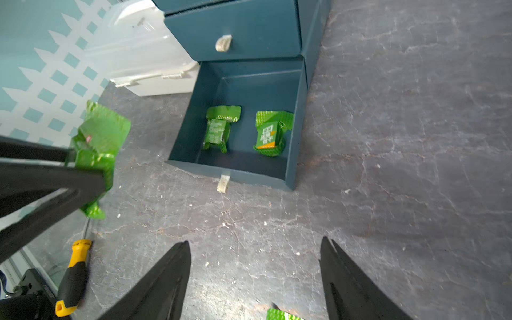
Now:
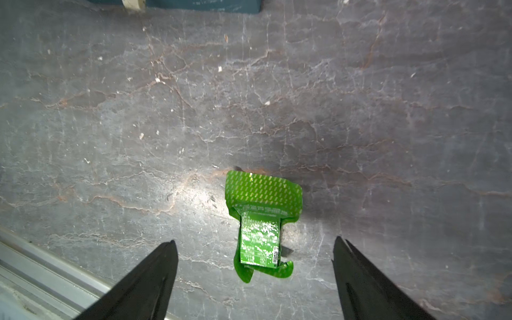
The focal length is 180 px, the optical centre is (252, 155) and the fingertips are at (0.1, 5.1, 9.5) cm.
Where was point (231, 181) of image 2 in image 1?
[270, 318]
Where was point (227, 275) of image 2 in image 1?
out of view
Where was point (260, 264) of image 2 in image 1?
out of view
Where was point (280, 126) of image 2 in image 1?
[307, 274]
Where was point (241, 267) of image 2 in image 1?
out of view
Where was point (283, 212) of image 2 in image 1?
out of view
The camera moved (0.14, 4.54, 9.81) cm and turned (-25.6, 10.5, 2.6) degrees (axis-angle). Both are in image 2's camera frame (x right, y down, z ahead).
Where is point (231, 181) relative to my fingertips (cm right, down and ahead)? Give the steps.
Match in image 1: (270, 318)
Lens distortion: small, but non-square pixels can throw off triangulation
Depth by eye ≈ 14.7 cm
Right of the camera = (x − centre x) × depth ÷ focal length = (231 − 252) × 14.7 ÷ 180 = -1.7 cm
Down from the camera = (y − centre y) × depth ÷ focal length = (181 − 155) × 14.7 ÷ 180 = 2.1 cm
Offset = (right, down, depth) − fingertips = (-1.7, 2.1, 14.7) − (0.1, 5.1, 9.5) = (-1.8, -3.0, 5.2) cm
Would the fingertips close on that exact spot? no
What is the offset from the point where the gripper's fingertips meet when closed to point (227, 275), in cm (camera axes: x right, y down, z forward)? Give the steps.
Match in image 1: out of view, so can't triangulate
Depth by eye ≈ 17.1 cm
Right of the camera ≈ -2.3 cm
Down from the camera ≈ 10.7 cm
Offset = (right, down, depth) − fingertips = (-2.3, 10.7, 17.1) − (0.1, 5.1, 9.5) = (-2.4, 5.6, 7.6) cm
Would the fingertips close on that exact spot? no
